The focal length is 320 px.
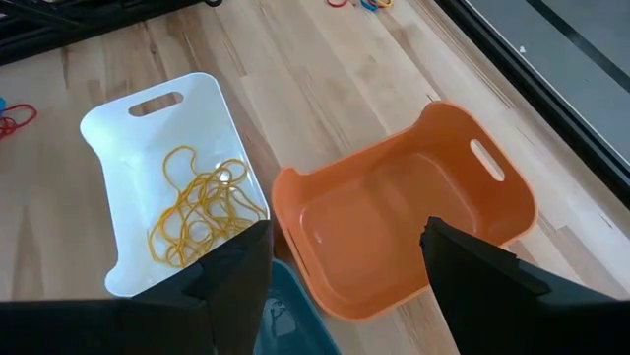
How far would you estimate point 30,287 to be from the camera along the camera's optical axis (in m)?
0.32

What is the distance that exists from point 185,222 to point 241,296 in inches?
11.79

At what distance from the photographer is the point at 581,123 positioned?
0.37 m

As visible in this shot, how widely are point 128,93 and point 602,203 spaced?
1.938 ft

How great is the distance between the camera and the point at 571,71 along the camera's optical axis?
1547mm

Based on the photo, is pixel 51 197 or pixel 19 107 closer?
pixel 51 197

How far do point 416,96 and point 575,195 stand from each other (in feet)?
0.69

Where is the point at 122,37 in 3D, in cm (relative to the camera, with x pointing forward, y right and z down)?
(47.1, -29.7, -20.8)

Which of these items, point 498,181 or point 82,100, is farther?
point 82,100

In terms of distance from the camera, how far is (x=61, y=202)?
362mm

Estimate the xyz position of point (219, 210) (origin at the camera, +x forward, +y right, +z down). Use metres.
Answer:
(0.351, -0.113, 0.036)

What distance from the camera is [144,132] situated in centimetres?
36.2

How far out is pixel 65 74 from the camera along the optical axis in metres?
0.44

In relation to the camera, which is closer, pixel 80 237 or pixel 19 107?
pixel 80 237

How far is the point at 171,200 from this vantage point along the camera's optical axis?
356mm

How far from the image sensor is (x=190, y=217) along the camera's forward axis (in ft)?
1.14

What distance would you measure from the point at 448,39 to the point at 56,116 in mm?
542

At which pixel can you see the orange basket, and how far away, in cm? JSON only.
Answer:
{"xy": [413, 227], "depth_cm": 33.9}
